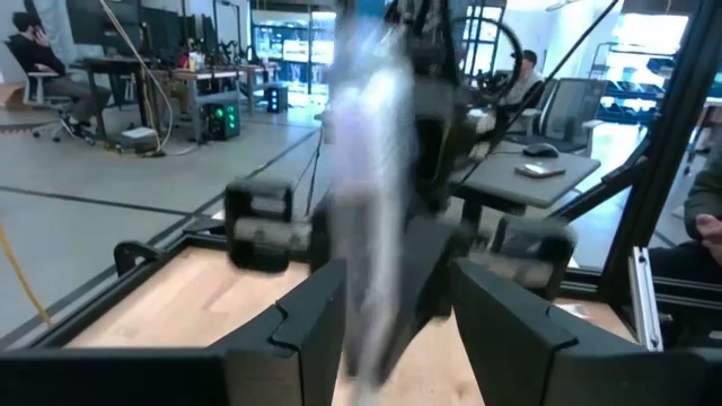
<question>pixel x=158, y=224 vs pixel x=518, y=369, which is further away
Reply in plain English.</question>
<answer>For pixel x=158, y=224 versus pixel x=518, y=369, the deeper object is pixel x=158, y=224.</answer>
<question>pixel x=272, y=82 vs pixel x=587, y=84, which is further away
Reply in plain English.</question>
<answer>For pixel x=272, y=82 versus pixel x=587, y=84, the deeper object is pixel x=272, y=82.</answer>
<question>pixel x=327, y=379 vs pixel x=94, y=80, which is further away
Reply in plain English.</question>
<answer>For pixel x=327, y=379 versus pixel x=94, y=80, the deeper object is pixel x=94, y=80.</answer>
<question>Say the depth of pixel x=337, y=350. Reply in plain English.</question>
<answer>The depth of pixel x=337, y=350 is 0.09 m.</answer>
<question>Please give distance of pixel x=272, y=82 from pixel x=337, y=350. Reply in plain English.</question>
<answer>The estimated distance from pixel x=337, y=350 to pixel x=272, y=82 is 5.91 m.</answer>
